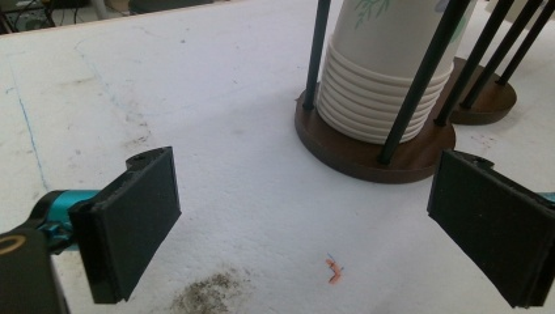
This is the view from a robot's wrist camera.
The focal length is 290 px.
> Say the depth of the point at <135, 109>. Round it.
8 in.
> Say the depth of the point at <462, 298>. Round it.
5 in.
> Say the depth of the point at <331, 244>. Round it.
5 in.
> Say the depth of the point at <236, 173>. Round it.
7 in.
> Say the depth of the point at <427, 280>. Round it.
5 in.
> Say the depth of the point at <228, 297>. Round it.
4 in.
